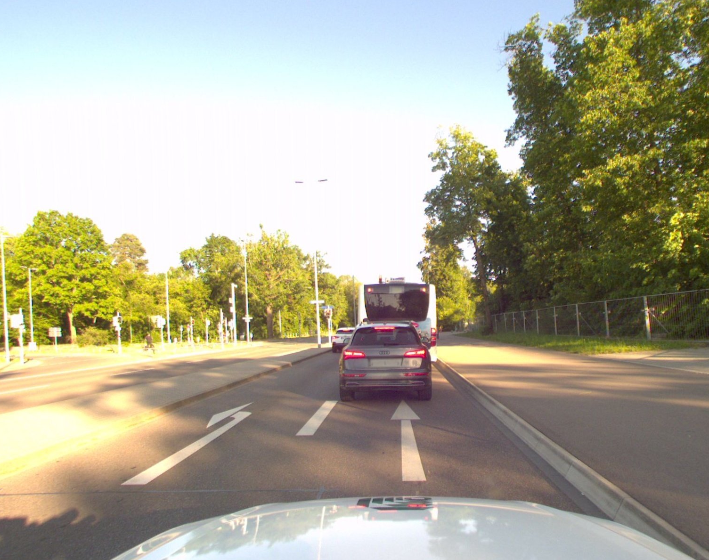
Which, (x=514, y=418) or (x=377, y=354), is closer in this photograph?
(x=514, y=418)

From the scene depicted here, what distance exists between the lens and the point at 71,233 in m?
74.2

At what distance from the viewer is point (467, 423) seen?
6.77 metres

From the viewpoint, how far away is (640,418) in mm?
5584

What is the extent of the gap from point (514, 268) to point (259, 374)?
30829 millimetres

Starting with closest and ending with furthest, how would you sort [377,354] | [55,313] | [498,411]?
[498,411]
[377,354]
[55,313]

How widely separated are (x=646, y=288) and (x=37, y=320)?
270 ft

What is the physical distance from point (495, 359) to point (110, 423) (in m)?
12.3

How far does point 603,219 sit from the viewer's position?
77.1 ft

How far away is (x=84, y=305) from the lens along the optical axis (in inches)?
2854

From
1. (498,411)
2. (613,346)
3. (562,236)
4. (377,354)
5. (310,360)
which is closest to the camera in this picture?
(498,411)

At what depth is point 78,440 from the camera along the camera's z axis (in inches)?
249

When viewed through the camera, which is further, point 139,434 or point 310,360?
point 310,360

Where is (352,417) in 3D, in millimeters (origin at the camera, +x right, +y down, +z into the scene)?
(-3, 2282, 7531)

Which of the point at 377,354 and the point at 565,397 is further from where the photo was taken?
the point at 377,354

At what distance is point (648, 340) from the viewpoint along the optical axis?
668 inches

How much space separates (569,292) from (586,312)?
2061 mm

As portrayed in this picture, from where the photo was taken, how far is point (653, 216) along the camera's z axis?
19.9 metres

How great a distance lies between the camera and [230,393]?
10697 millimetres

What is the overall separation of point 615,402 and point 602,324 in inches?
756

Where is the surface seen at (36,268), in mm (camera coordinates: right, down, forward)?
(-45593, -1284, 70456)

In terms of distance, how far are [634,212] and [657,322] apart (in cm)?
503

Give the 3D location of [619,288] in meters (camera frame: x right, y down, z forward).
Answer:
(14.18, 0.42, 23.38)
